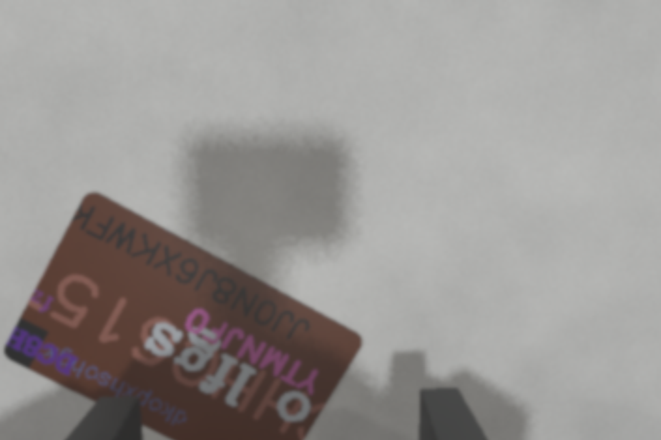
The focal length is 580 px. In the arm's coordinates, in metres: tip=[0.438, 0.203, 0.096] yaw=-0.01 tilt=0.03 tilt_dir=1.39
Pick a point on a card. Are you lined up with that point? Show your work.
Card: at (182, 339)
Going straight down, the gripper lands at: (289, 356)
Error right in the image ≈ -0.030 m
Error up in the image ≈ 0.006 m
Image right, in the arm's axes = (cos(yaw), sin(yaw)) = (cos(-0.01), sin(-0.01)) = (1.000, -0.010)
Image up, in the arm's axes = (-sin(yaw), cos(yaw)) = (0.010, 1.000)
Move = error right × image right + error up × image up = -0.030 × (1.000, -0.010) + 0.006 × (0.010, 1.000) = (-0.030, 0.006) m
Goal = tip + move = (0.438, 0.203) + (-0.030, 0.006) = (0.408, 0.209) m
Length of the move = √((-0.030)² + 0.006²) = 0.031 m
Lined up (within 0.02 m)? 0.031 ≥ 0.02, so no
